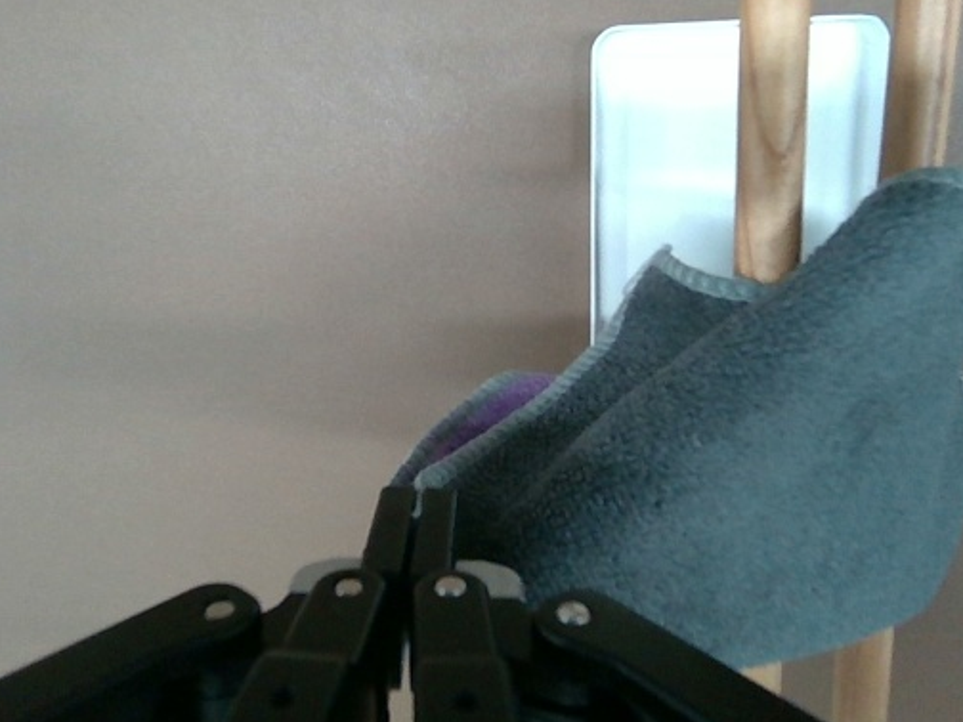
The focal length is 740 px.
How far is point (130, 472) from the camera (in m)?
0.356
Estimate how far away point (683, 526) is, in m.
0.151
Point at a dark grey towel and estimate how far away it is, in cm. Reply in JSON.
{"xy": [757, 467], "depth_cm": 15.3}
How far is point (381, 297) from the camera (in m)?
0.321
